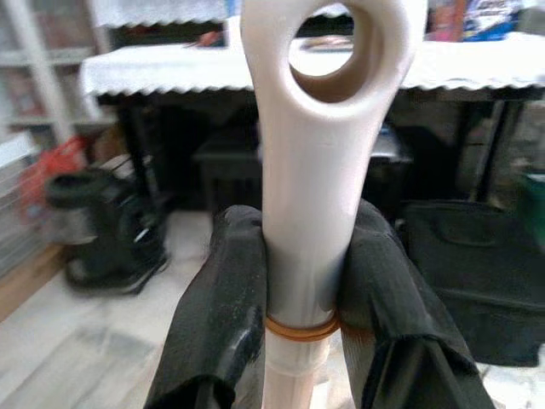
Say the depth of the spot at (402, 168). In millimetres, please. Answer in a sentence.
The spot at (402, 168) is at a depth of 970mm.
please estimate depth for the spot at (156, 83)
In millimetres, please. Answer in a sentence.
The distance between the lens and the spot at (156, 83) is 1056mm.
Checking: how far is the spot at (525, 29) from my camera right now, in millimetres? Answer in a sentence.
Looking through the camera, the spot at (525, 29) is about 1065mm away.
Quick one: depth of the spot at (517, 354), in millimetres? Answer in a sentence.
From the viewpoint of this photo, the spot at (517, 354) is 847mm away.
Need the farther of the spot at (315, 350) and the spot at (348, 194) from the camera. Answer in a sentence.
Between the spot at (315, 350) and the spot at (348, 194), the object deeper in the scene is the spot at (315, 350).
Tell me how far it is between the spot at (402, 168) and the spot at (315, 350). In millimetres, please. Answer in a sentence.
The spot at (315, 350) lies at a distance from the spot at (402, 168) of about 946mm.
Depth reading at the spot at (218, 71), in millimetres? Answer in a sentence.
The spot at (218, 71) sits 1008mm from the camera.
